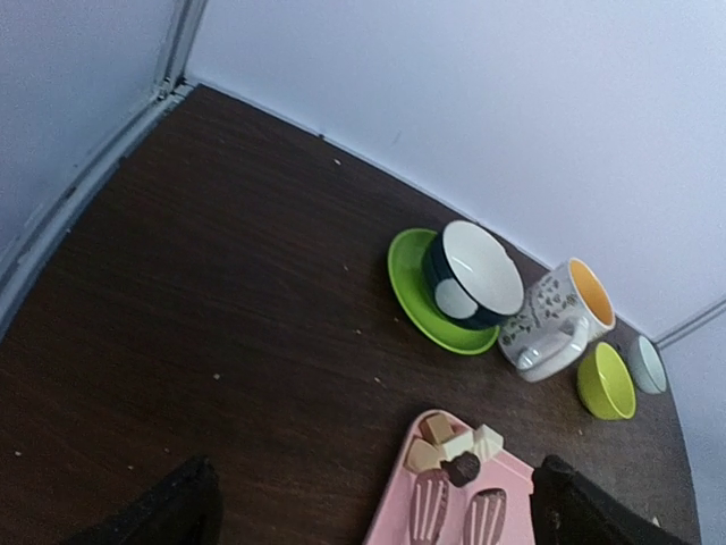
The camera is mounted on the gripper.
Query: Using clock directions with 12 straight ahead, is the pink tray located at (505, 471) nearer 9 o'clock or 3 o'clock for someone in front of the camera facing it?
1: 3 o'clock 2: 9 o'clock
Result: 2
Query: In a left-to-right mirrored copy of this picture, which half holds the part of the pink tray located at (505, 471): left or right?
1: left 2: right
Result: 1
